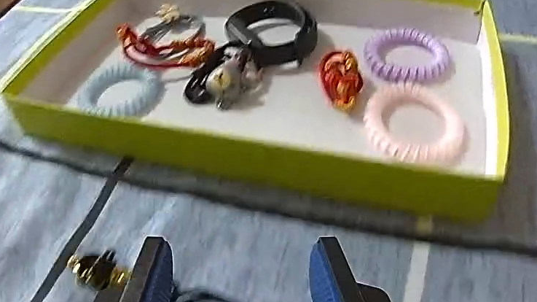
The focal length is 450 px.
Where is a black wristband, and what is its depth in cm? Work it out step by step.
Location: (267, 55)
Edge pixels: (228, 36), (317, 30)
Size in pixels = √((317 - 228)² + (36 - 30)²) = 89 px
True size ≈ 5.6 cm
Distance = focal length × true size / size in pixels = 450 × 5.6 / 89 = 28.3 cm
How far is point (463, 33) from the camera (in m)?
0.262
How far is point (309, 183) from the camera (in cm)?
19.6
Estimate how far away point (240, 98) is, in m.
0.258
